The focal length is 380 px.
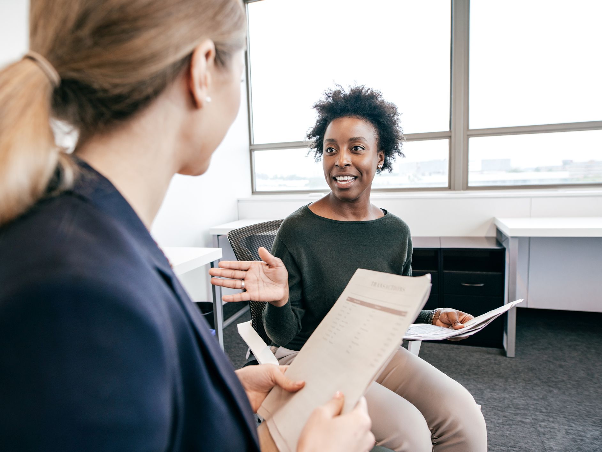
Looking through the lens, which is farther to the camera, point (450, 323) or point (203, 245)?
point (203, 245)

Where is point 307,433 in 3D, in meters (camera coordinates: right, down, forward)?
(0.01, 0.27, 0.50)

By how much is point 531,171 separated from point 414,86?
1148 mm

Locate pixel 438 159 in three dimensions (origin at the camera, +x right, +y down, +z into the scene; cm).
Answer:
(116, -56, 324)

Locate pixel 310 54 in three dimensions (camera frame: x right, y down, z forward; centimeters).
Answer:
(9, -157, 349)

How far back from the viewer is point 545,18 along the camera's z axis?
281 cm

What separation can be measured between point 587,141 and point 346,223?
260cm

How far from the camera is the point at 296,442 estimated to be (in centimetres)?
58

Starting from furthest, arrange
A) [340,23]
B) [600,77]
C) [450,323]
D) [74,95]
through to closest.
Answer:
1. [340,23]
2. [600,77]
3. [450,323]
4. [74,95]

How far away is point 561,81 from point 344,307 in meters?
3.08

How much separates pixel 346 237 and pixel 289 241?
0.62ft

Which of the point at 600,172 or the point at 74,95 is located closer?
the point at 74,95

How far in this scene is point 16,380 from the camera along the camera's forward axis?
322 millimetres

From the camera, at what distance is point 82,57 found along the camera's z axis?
431mm

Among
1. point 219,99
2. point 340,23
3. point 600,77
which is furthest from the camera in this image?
point 340,23

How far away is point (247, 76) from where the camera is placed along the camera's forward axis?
148 inches

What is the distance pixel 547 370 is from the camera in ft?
7.02

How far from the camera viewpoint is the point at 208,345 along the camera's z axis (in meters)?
0.43

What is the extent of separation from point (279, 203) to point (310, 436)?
301cm

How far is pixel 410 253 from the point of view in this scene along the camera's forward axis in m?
1.35

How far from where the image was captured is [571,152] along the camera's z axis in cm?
290

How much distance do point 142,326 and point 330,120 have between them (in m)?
1.22

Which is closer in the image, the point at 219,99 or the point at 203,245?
the point at 219,99
